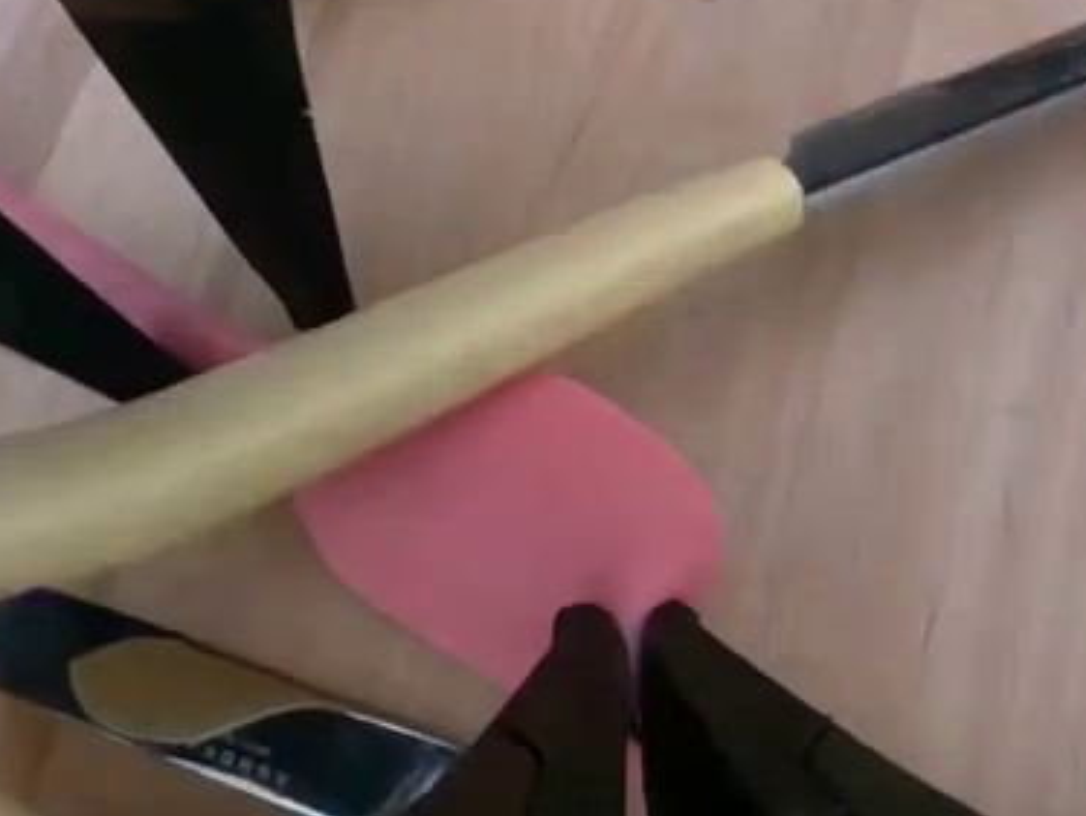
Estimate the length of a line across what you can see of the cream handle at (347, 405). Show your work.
Real size ≈ 1.5 cm
Edges: (320, 328), (364, 451)
Apparent size = sqrt((364 - 320)^2 + (451 - 328)^2) = 131 px
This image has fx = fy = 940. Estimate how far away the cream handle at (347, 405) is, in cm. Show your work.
Distance = focal length * real size / apparent size = 940 * 1.5 / 131 = 10.8 cm
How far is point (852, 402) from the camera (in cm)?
13.6
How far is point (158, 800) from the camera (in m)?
0.137
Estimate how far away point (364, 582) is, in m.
0.139
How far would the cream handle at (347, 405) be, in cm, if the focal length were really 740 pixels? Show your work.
Distance = focal length * real size / apparent size = 740 * 1.5 / 131 = 8.5 cm
